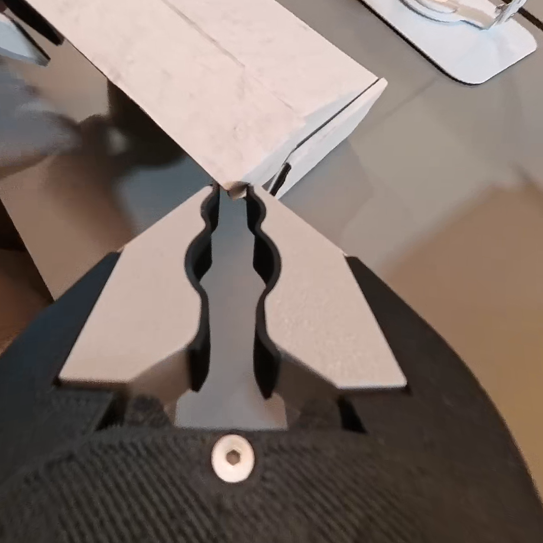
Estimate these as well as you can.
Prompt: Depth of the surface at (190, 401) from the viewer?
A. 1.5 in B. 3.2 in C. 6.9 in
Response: C. 6.9 in

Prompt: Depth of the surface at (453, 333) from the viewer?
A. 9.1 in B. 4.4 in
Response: A. 9.1 in

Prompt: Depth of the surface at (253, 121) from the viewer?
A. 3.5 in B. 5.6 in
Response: B. 5.6 in

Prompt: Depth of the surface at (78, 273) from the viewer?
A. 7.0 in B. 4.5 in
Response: A. 7.0 in

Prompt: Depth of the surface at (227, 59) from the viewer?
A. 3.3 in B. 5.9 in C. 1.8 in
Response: B. 5.9 in

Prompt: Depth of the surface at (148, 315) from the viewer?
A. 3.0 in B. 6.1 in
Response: A. 3.0 in

